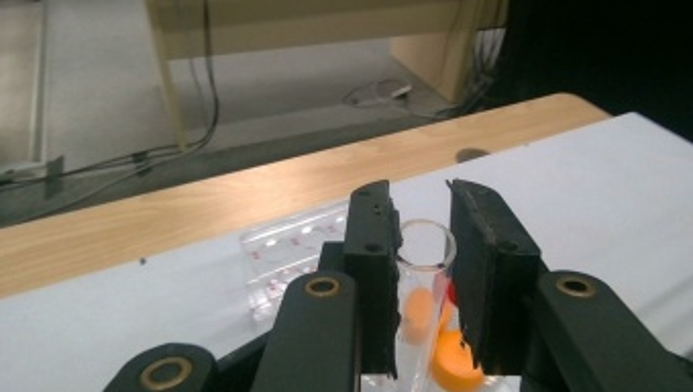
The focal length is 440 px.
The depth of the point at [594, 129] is 52.0 cm.
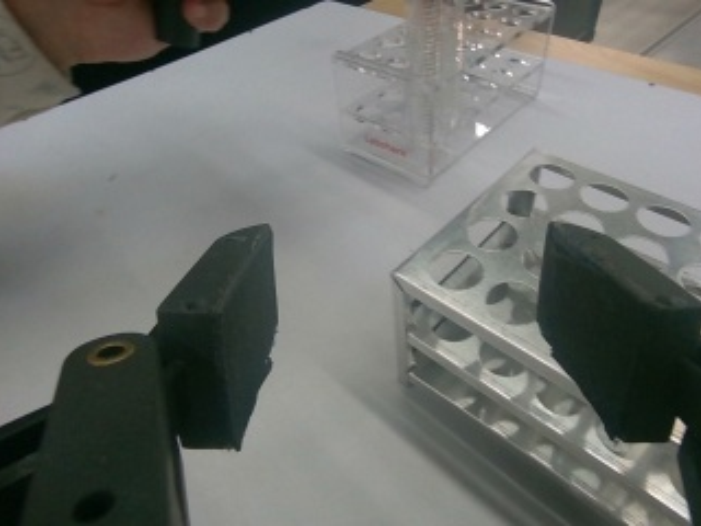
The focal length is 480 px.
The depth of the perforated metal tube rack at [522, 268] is 16.5 cm.
